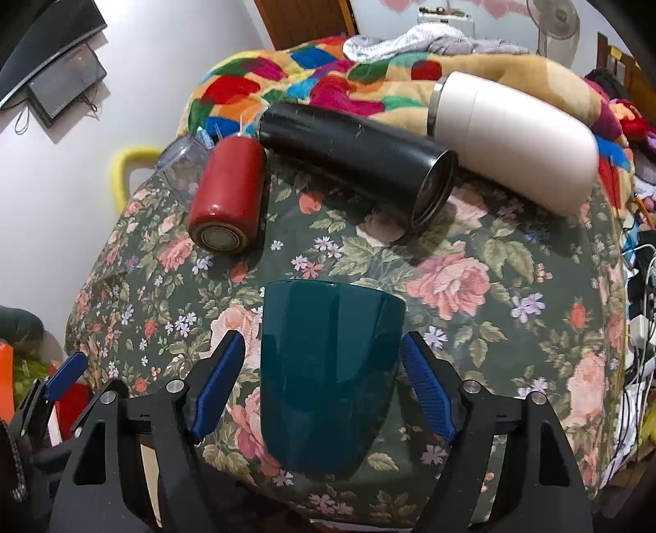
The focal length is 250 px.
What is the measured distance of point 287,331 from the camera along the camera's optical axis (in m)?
0.10

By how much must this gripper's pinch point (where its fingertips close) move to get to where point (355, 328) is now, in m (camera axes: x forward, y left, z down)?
(-0.033, -0.013, -0.014)

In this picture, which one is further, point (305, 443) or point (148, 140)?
point (148, 140)

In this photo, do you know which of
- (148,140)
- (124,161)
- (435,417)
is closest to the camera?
(435,417)

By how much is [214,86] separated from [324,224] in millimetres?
679

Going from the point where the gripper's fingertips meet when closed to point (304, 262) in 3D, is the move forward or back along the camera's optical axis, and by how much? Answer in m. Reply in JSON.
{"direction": "forward", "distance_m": 0.064}

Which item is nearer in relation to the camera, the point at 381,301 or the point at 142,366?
the point at 381,301

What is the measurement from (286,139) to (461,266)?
177 millimetres

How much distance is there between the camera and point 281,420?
0.10 m

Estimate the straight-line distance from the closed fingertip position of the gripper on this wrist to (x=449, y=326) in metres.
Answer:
0.08

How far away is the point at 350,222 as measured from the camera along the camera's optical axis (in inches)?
7.78

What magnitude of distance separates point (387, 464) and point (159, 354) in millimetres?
215

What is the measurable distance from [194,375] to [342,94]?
1.881 ft

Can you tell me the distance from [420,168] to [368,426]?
0.457 ft

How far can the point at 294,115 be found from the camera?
194mm

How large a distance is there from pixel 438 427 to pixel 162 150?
1583mm

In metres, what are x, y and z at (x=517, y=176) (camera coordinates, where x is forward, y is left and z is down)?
(0.134, -0.144, -0.069)

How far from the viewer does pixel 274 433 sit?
0.10 meters

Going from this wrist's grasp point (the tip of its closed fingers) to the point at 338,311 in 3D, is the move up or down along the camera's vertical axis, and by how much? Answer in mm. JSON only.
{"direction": "up", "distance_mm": 21}

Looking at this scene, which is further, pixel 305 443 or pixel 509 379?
pixel 509 379

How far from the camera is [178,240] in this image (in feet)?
0.87

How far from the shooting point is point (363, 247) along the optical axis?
0.604 feet

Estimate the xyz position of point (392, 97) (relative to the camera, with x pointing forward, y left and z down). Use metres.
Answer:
(0.434, -0.155, -0.372)

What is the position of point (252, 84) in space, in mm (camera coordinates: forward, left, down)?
(552, 190, -524)

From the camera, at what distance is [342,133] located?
0.16m

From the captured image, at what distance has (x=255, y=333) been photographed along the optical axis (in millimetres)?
179

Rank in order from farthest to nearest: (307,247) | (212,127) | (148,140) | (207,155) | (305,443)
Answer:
1. (148,140)
2. (212,127)
3. (207,155)
4. (307,247)
5. (305,443)
